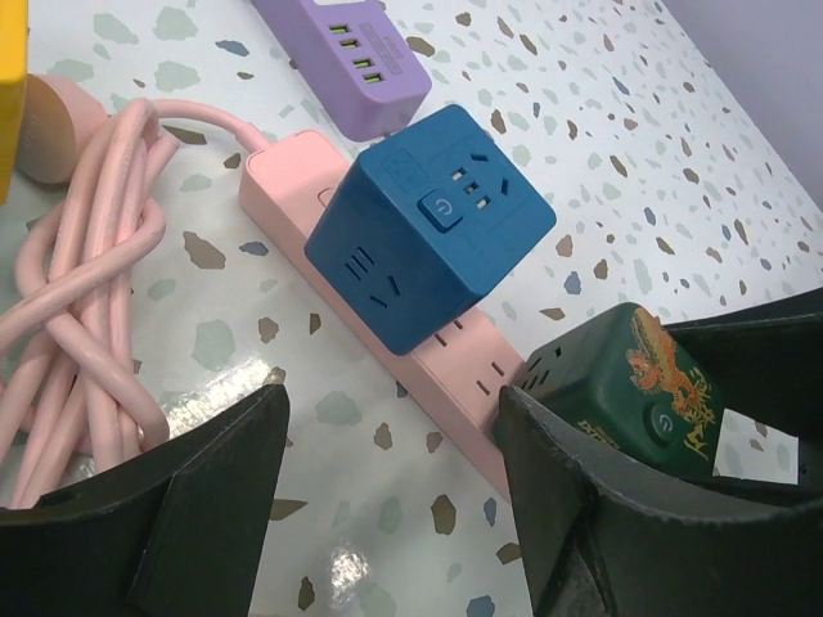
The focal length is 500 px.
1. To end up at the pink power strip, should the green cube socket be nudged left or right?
left
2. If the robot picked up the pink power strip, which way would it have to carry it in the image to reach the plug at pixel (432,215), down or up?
up
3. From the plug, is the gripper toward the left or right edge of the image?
left
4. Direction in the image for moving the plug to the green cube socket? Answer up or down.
down
